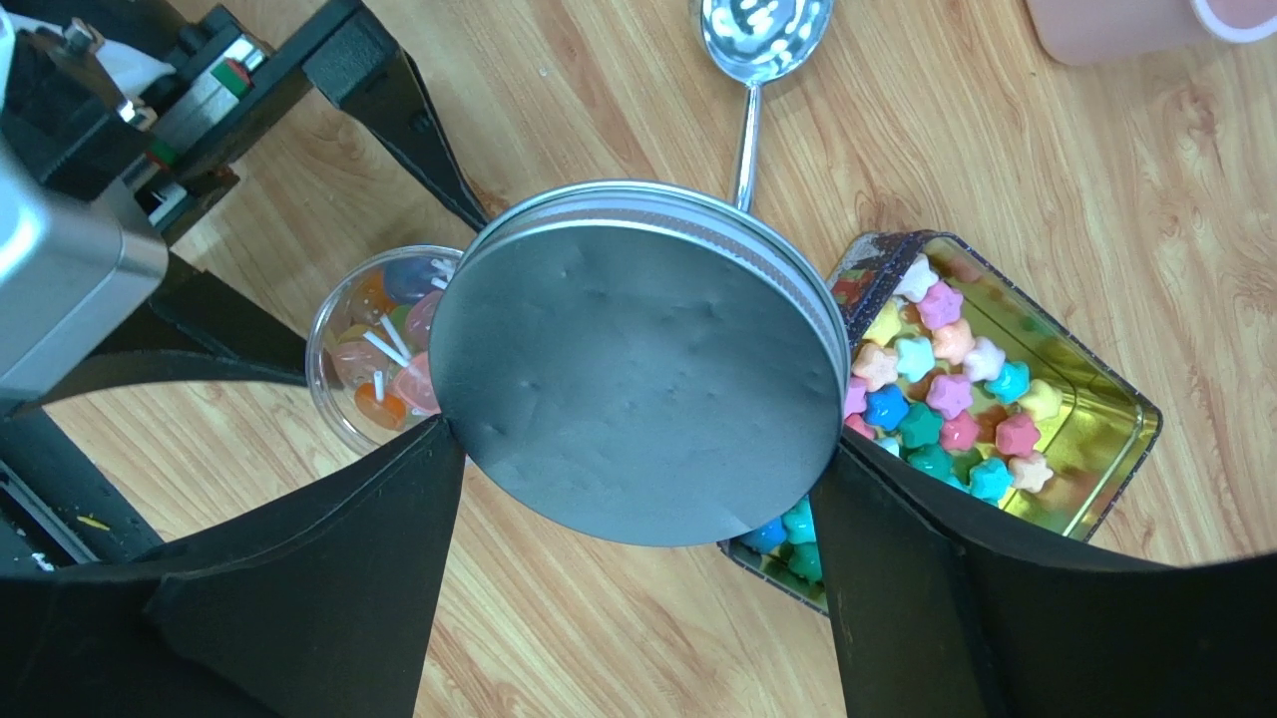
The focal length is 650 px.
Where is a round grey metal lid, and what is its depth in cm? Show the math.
Position in the image: (638, 359)
Endpoints: (431, 334), (842, 391)
Size in pixels = √((842 − 431)² + (391 − 334)²) = 415 px
Physical size ≈ 7.7 cm
Distance from the camera = focal length × physical size ÷ size in pixels = 650 × 7.7 ÷ 415 = 12.1 cm
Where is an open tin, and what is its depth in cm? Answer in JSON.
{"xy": [1139, 426], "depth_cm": 31.9}
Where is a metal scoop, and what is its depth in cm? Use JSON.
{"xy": [761, 38], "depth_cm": 26.2}
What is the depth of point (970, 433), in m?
0.335
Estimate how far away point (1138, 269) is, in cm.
35.8
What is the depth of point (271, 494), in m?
0.288
